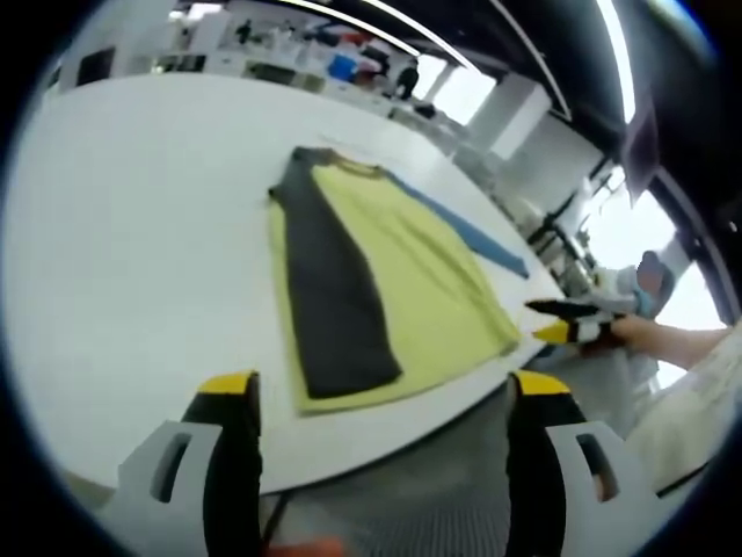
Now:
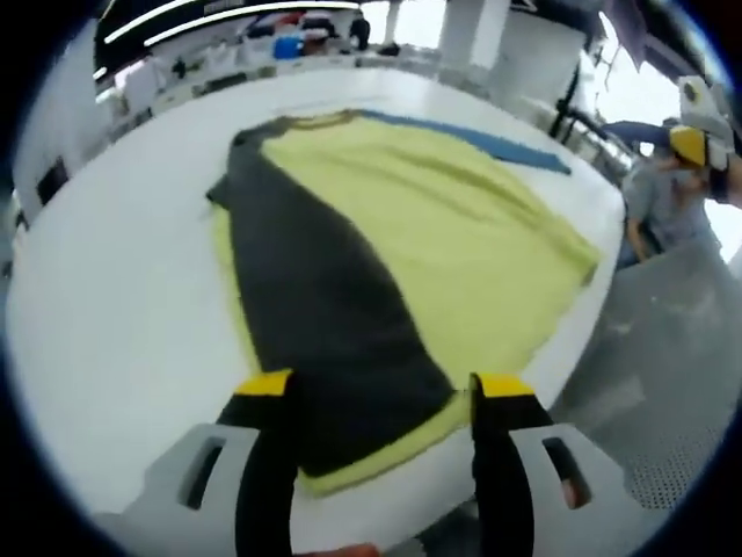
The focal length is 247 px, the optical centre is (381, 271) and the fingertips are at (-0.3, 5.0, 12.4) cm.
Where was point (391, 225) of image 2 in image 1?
[387, 271]
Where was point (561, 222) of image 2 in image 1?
[500, 309]
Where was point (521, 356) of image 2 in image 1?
[443, 376]
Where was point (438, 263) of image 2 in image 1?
[409, 306]
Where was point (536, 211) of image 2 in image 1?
[484, 296]
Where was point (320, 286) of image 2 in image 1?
[338, 292]
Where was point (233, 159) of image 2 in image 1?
[291, 169]
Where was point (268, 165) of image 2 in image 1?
[316, 187]
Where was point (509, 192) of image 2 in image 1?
[470, 277]
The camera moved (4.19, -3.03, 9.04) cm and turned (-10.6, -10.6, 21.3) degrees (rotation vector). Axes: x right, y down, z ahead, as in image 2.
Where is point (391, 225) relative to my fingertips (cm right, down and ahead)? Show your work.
In image 1: (387, 271)
Lens distortion: small
Corrected for the turn = (387, 271) rotated by (10.6, 10.6, -21.3) degrees = (424, 214)
Shift in x = 424 - 391 = 33 px
Pixels from centre = 424 - 381 = 43 px
Depth = (focal length · move right - pixels from centre · move ahead) / shift = (247 · 4.19 - 43 · 9.04) / 33 = (1034.93 - 388.72) / 33 = 646.21 / 33 = 19.6 cm
Right of the camera = (x - centre x) · depth / focal length = (391 - 381) · 19.6 / 247 = 0.8 cm
Down from the camera = (y - centre y) · depth / focal length = (225 - 271) · 19.6 / 247 = -3.7 cm
Offset = (right, down, depth) - fingertips = (0.8, -3.7, 19.6) - (-0.3, 5.0, 12.4) = (1.1, -8.7, 7.2) cm
Between the fingers? no
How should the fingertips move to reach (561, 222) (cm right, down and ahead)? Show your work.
In image 1: (500, 309)
Lens distortion: too large to triangulate
Depth by eye ≈ 23.5 cm
Right of the camera ≈ 21.7 cm
Down from the camera ≈ -5.9 cm
Offset = (right, down, depth) - fingertips = (21.7, -5.9, 23.5) - (-0.3, 5.0, 12.4) = (22.0, -10.9, 11.1) cm
Between the fingers? no
